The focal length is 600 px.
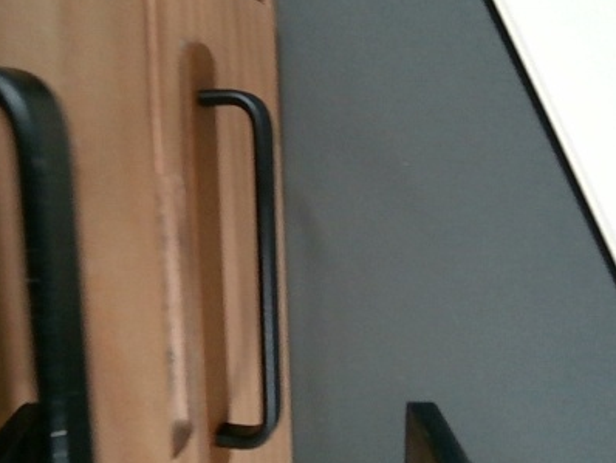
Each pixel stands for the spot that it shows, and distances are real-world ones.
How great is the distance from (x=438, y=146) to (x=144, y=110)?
210mm

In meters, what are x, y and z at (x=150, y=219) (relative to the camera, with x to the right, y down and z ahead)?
(-0.060, -0.005, 0.225)

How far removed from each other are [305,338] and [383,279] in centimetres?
7.0

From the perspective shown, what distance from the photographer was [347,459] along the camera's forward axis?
426 mm

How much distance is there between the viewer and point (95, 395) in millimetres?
191

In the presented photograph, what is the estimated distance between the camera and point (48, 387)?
0.406 feet

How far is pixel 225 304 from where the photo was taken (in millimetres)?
298

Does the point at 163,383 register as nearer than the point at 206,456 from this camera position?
Yes

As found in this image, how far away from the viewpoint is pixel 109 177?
7.74 inches

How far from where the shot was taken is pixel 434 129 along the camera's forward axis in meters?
0.373

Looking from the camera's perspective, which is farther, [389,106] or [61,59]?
[389,106]

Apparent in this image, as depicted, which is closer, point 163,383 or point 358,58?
point 163,383

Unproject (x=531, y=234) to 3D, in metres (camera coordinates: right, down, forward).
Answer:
(0.134, 0.001, 0.369)

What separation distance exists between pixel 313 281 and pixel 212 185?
15.0 cm

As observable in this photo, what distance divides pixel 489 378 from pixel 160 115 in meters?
0.274

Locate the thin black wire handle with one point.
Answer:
(53, 301)

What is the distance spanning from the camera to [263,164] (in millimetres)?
270

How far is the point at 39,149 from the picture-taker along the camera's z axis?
117mm
